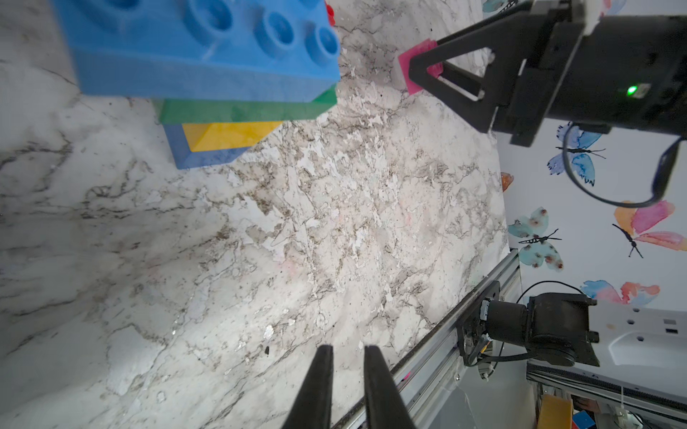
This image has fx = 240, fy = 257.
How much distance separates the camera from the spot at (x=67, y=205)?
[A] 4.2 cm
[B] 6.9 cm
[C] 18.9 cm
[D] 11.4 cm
[D] 11.4 cm

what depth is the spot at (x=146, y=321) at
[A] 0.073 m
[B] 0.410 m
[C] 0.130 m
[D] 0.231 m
[C] 0.130 m

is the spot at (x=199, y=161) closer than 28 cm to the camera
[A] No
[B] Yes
[B] Yes

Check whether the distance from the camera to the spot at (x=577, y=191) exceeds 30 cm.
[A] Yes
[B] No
[A] Yes

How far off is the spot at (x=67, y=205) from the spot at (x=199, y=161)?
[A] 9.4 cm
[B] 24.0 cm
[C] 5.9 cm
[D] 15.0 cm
[C] 5.9 cm

